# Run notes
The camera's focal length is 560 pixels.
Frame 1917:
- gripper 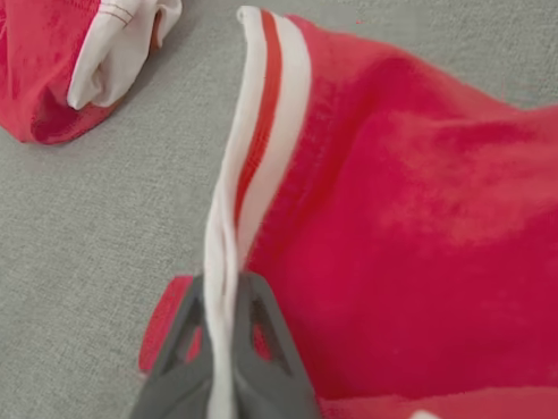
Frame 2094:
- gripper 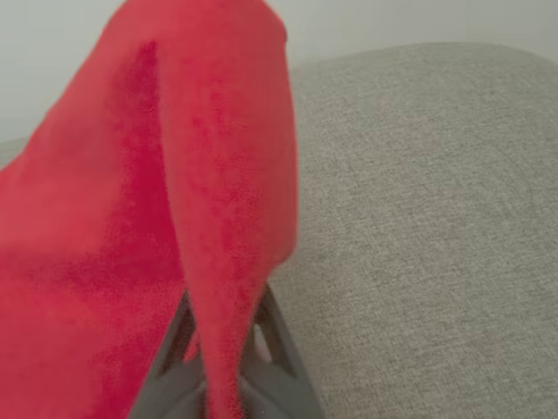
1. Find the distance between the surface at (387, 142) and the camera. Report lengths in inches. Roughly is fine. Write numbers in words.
Nine inches.
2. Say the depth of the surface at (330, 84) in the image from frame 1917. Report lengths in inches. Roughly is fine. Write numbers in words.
Five inches.
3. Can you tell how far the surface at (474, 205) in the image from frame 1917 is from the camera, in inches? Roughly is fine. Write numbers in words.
Five inches.
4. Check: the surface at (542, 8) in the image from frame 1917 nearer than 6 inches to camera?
No.
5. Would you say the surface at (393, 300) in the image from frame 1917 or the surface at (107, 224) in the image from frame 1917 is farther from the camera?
The surface at (107, 224) in the image from frame 1917.
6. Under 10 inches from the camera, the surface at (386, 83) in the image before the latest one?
Yes.
